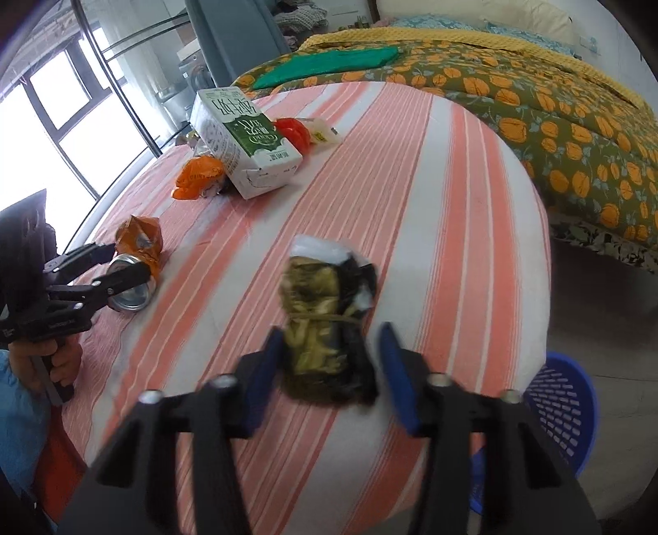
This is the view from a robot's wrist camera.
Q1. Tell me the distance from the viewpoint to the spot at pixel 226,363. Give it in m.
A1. 0.133 m

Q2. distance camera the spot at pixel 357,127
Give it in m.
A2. 0.251 m

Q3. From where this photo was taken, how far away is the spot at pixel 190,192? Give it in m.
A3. 0.177 m

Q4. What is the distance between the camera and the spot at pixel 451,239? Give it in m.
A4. 0.143 m

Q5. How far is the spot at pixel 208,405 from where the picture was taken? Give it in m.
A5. 0.063 m

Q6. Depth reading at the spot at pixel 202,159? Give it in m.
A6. 0.167 m

